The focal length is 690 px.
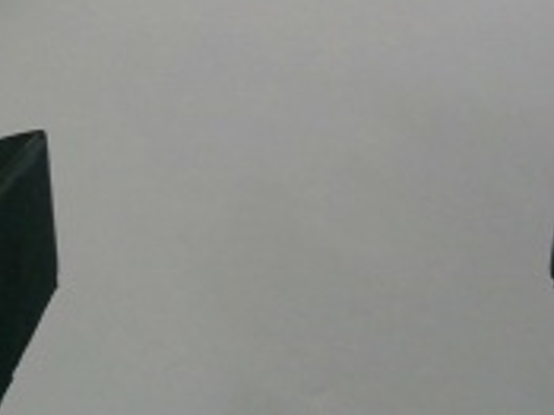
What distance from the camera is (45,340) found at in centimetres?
22.8

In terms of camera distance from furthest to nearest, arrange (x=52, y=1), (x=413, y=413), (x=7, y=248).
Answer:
(x=52, y=1) > (x=413, y=413) > (x=7, y=248)

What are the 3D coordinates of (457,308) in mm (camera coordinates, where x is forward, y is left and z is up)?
(210, -53, -29)

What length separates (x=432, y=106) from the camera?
0.833 feet

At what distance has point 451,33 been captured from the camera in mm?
273

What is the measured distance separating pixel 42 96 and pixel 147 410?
0.501 ft

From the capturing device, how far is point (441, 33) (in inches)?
10.79

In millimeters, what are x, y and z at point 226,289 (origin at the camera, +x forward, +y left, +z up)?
(227, 17, -26)

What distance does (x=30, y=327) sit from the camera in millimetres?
90

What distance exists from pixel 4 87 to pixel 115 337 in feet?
0.472

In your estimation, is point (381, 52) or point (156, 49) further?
point (156, 49)

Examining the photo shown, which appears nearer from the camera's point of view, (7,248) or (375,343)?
(7,248)

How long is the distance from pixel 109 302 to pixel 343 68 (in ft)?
0.416

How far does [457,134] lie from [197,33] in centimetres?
12.4

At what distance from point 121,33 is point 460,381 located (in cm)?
21.0

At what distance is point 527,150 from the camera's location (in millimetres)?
236

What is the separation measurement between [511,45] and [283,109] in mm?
90

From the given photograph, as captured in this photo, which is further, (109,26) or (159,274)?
(109,26)

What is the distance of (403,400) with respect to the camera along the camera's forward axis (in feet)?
0.651

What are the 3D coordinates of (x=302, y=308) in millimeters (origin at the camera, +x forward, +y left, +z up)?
(219, -7, -31)

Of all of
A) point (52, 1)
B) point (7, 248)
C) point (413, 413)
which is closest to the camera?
point (7, 248)

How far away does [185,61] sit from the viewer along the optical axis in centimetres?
29.2

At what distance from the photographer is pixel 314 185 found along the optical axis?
0.244 meters
